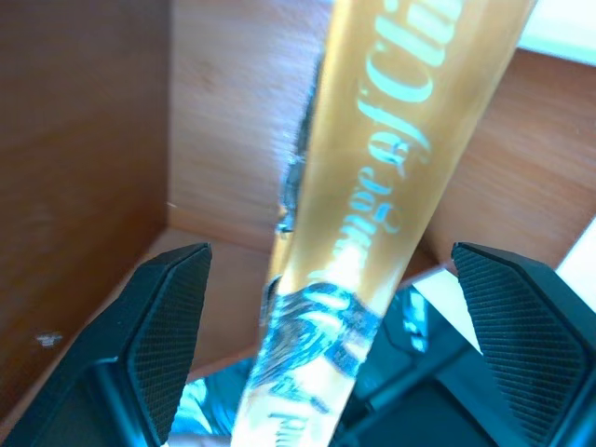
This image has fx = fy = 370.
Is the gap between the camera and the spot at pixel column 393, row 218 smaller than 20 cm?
Yes.
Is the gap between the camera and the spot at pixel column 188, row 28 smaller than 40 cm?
Yes.
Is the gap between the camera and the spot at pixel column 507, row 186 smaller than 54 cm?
Yes.
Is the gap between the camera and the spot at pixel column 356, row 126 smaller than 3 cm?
No.
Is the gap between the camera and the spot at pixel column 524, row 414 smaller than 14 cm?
Yes.
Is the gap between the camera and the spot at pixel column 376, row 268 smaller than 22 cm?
Yes.
